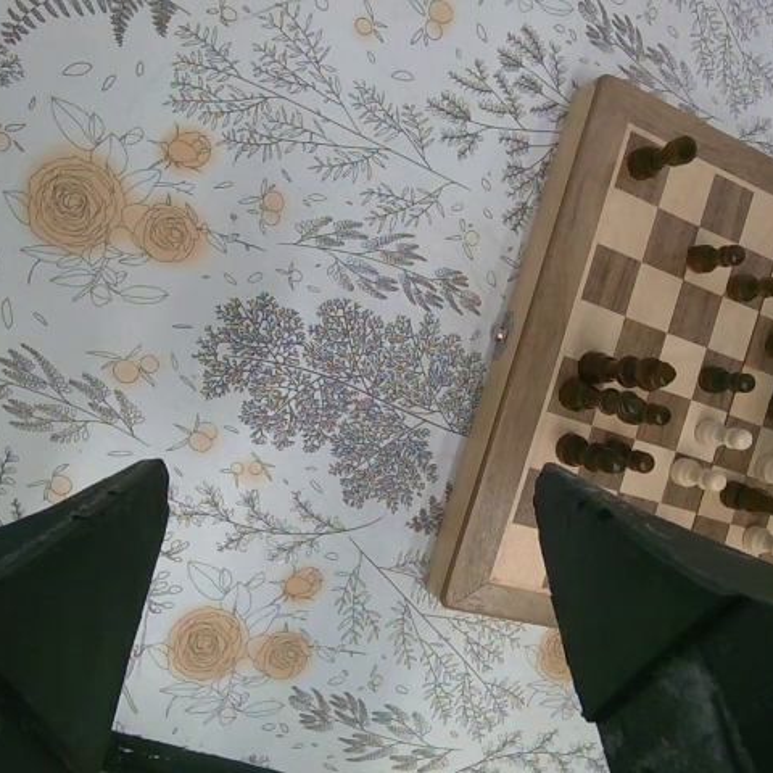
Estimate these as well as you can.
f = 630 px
<question>If the gripper and the pale pawn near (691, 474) were listed in the camera's left-to-right order, would the pale pawn come first?</question>
<answer>No.</answer>
<question>If the floral cloth near (211, 237) slid sideways at a constant speed, which way, left or right, would get it out of the photo later?</question>
<answer>Right.</answer>
<question>Suppose a grasp at the current spot misses the pale pawn. Seen from the camera, which side of the pale pawn did the empty grasp land on, left or right?</question>
<answer>Left.</answer>
